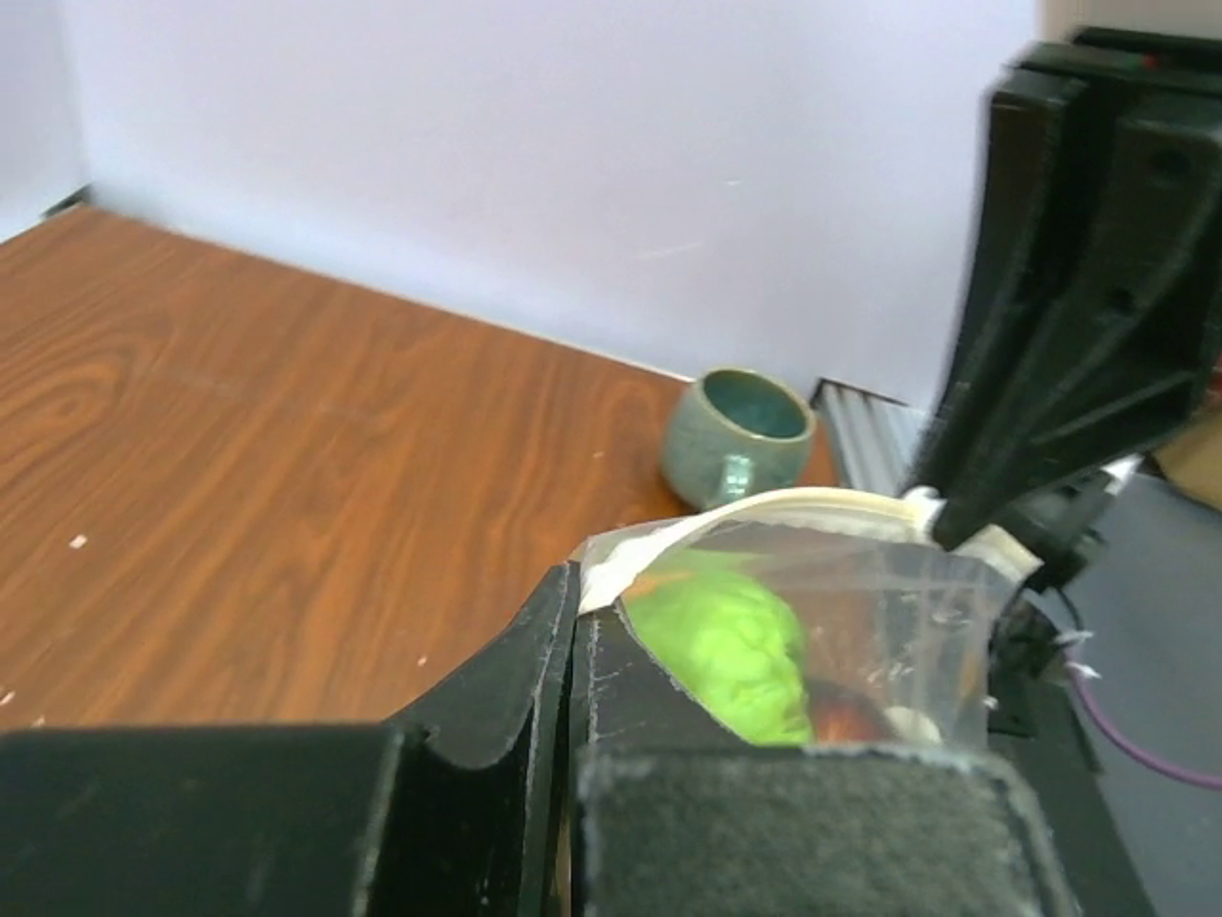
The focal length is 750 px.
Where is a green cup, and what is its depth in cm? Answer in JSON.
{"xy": [743, 436], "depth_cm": 50.3}
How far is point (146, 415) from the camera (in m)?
0.481
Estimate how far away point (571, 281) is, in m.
0.729
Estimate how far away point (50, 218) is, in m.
0.623
